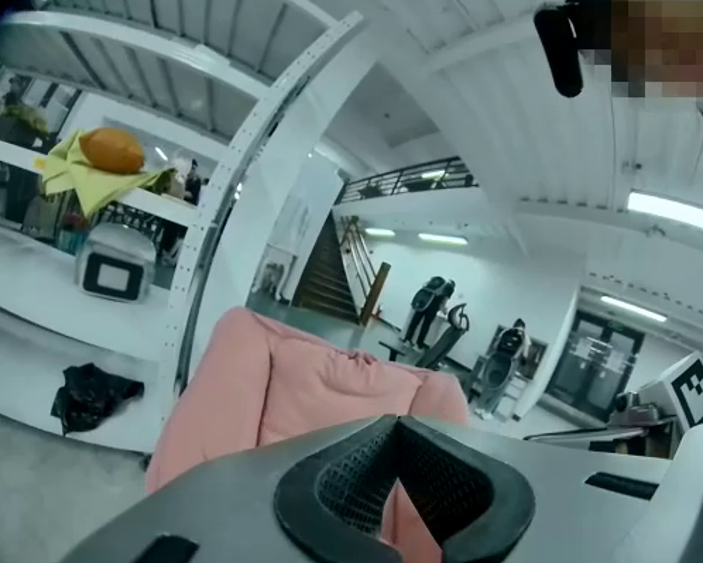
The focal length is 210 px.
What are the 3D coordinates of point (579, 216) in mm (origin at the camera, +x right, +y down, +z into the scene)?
(2353, -818, 1490)

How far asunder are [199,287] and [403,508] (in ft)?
3.85

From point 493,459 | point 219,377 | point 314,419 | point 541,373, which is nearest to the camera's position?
point 493,459

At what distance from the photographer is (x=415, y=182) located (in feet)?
13.08

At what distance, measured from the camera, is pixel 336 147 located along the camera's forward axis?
475.5cm

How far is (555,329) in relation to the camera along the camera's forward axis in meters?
2.17

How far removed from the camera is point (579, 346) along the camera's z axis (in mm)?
2846

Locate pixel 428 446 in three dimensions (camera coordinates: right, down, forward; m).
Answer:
(0.028, 0.064, 0.064)

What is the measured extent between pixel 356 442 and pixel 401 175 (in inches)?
194.96

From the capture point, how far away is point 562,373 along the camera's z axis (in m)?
2.94

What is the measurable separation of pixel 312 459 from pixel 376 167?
18.375 ft

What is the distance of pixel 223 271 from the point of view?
99.4cm

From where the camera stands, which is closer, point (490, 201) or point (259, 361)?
point (259, 361)

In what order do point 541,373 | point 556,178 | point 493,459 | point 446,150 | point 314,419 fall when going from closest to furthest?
point 493,459, point 314,419, point 556,178, point 541,373, point 446,150

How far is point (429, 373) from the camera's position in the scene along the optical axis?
1.783 ft

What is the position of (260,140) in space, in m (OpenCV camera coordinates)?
(-0.472, -0.710, 0.993)

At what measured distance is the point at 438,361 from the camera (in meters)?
1.26

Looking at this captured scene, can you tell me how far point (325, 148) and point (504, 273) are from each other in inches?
183.11

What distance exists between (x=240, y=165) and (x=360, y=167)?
4.80 meters

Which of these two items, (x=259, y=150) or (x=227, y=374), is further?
(x=259, y=150)

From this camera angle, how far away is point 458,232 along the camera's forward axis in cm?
379.7

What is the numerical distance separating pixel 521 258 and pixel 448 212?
4.900 ft

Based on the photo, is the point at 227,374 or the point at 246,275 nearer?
the point at 227,374
